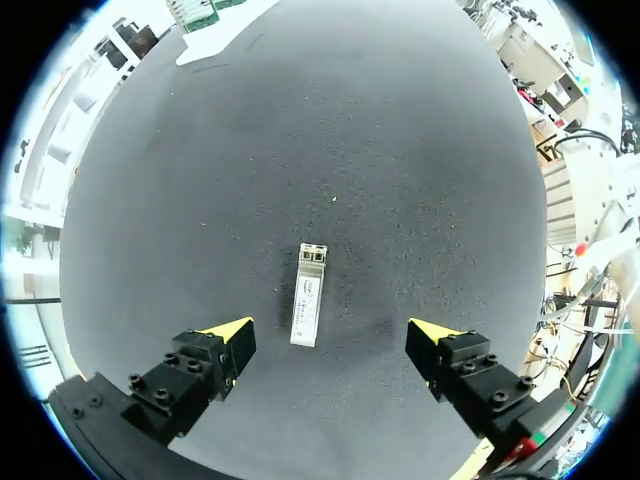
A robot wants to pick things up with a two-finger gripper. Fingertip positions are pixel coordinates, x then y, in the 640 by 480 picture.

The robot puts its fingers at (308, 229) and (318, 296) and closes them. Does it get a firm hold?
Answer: No

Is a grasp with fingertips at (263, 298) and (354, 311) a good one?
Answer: Yes

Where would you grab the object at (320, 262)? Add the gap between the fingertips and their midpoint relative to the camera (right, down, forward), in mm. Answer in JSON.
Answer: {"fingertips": [[268, 279], [352, 298]], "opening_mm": 48, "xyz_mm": [-11, 24, 112]}

